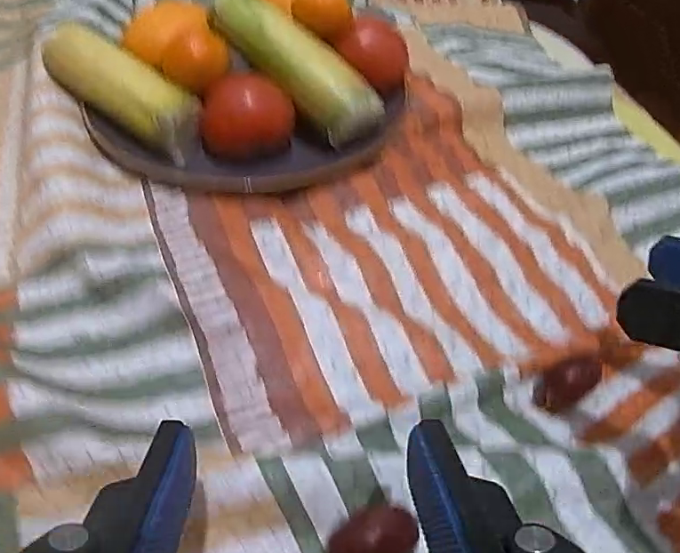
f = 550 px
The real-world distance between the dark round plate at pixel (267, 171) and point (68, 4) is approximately 22.4 cm.
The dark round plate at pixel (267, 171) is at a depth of 26.8 cm.
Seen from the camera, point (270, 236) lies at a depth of 23.9 cm.
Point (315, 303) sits 21.8 cm from the camera.
